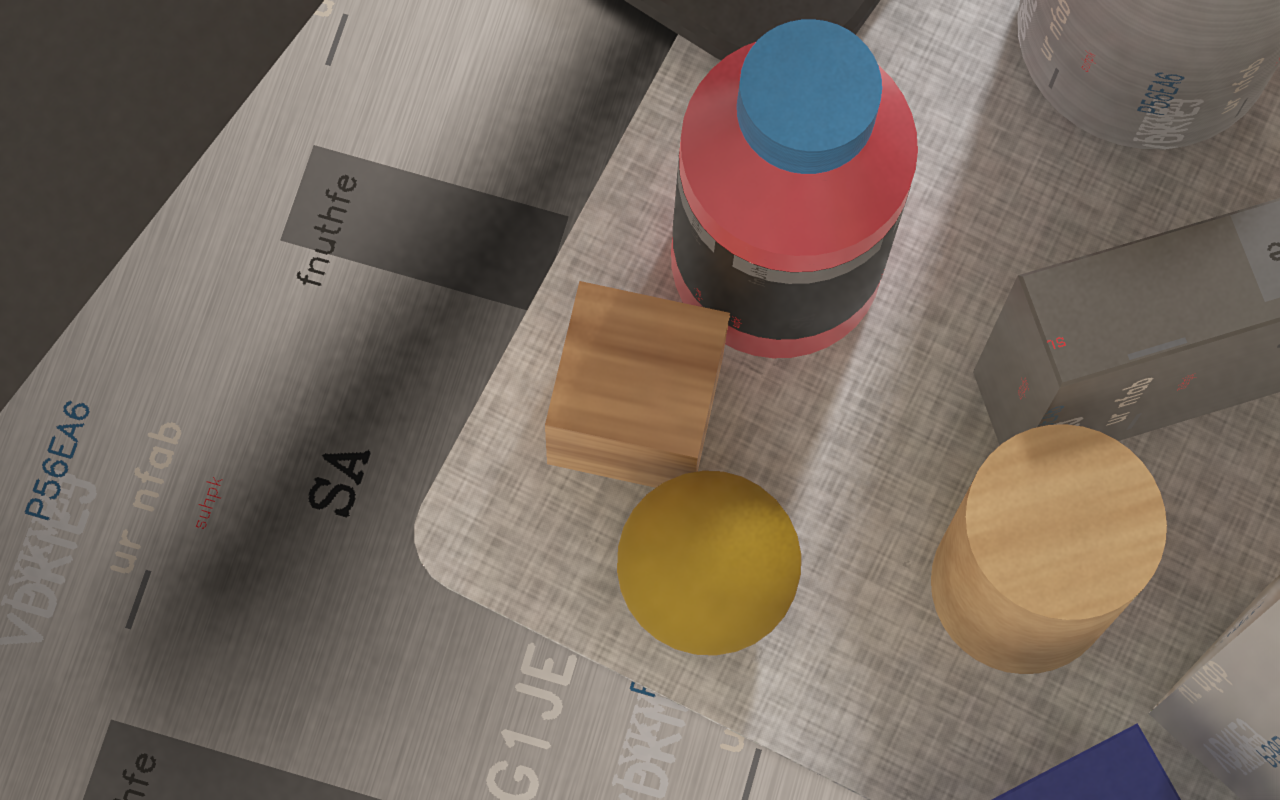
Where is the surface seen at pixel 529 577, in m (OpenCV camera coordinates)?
(-0.026, 0.042, 0.636)

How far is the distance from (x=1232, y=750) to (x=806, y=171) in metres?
0.165

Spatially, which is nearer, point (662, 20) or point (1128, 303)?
point (1128, 303)

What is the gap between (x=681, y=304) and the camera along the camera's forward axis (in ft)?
2.037

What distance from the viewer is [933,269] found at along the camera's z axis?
66.1cm

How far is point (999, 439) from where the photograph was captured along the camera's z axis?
25.41 inches

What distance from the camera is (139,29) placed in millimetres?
491

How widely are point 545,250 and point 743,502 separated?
0.319 feet

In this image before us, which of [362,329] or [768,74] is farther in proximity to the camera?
[362,329]

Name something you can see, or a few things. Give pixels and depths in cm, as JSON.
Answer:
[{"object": "block", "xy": [634, 386], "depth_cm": 61.5}, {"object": "ball", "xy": [709, 563], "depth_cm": 59.5}]

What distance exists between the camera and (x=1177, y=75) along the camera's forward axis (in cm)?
62.1

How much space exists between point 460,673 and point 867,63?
0.178 metres

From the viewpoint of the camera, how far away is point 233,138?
2.196 feet

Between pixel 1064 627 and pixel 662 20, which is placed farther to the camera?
pixel 662 20

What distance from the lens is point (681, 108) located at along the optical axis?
67.2 cm

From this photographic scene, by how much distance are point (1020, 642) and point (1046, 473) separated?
1.70 inches

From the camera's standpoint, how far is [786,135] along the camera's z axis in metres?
0.555

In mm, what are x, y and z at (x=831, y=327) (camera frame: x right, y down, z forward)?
(46, -17, 638)
